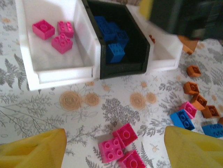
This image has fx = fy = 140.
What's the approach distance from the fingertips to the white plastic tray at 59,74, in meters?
0.141 m
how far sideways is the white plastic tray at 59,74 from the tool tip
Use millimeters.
91 mm to the left
